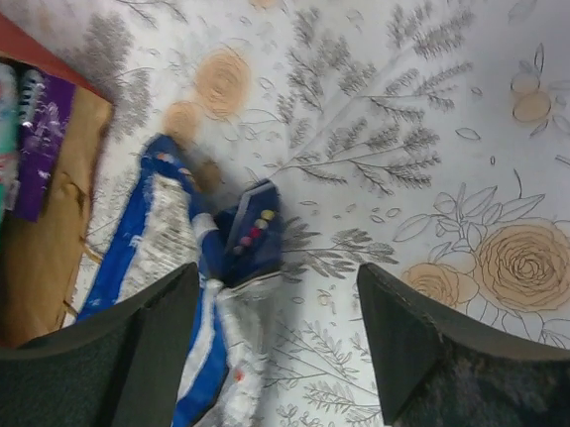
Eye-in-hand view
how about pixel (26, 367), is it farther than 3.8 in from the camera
no
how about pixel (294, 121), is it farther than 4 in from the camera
yes
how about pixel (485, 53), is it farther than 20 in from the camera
no
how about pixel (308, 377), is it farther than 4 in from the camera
yes
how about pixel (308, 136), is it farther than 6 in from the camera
yes
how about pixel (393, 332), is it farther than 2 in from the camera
yes
